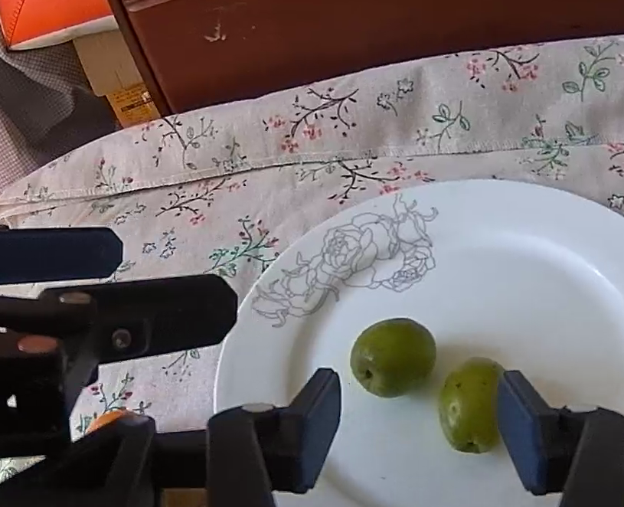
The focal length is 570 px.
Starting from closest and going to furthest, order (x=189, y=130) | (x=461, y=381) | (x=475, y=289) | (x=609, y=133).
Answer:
(x=461, y=381) < (x=475, y=289) < (x=609, y=133) < (x=189, y=130)

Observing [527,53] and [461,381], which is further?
[527,53]

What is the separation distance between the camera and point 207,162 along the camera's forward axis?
37.1cm

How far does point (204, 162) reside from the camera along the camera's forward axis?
1.217 feet

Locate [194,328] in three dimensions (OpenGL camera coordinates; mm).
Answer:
(-32, -20, -152)

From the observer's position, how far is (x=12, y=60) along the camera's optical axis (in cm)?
49.2

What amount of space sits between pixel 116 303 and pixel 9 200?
354mm

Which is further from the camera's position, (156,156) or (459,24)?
(156,156)

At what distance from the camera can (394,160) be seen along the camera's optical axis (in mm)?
336

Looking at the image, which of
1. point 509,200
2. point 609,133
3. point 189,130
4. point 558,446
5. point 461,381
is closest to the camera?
point 558,446

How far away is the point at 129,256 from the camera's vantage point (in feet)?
1.127

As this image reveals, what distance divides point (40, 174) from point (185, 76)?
153mm

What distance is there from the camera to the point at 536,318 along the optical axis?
226mm

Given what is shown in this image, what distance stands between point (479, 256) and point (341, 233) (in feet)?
0.223

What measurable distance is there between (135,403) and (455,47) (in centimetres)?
27.2

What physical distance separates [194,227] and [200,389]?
0.120 meters

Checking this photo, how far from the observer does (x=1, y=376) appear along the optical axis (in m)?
0.092

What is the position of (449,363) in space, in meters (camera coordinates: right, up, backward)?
(0.055, -0.045, -0.224)

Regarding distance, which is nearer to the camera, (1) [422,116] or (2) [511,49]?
(2) [511,49]

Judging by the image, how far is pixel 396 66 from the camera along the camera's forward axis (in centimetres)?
32.7

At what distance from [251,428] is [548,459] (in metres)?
0.052

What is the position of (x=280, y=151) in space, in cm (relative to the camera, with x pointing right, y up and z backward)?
(-2.1, 6.4, -35.7)

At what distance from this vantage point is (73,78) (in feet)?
1.799
